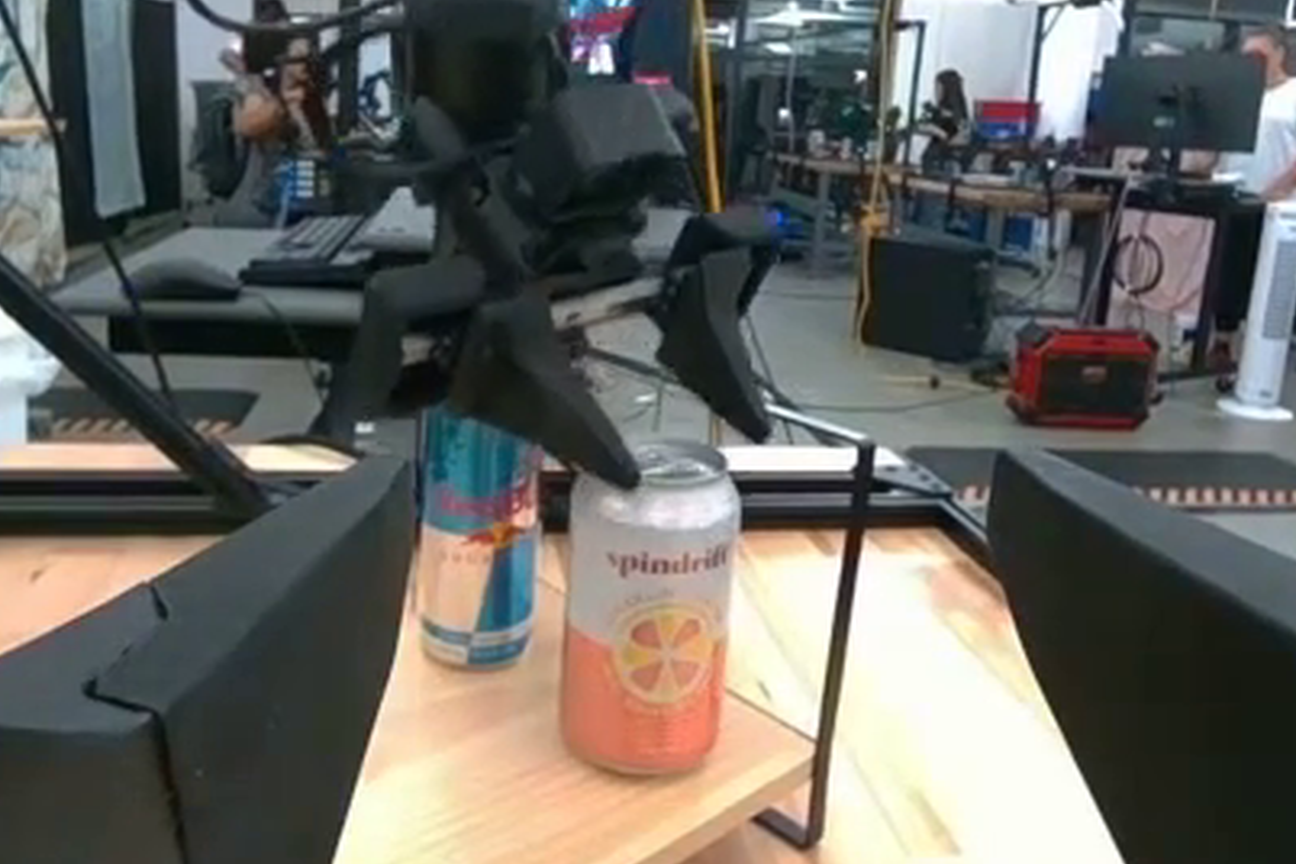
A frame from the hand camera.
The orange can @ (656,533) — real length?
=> roughly 0.13 metres
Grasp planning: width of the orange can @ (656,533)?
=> roughly 0.06 metres
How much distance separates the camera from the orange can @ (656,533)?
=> roughly 0.39 metres
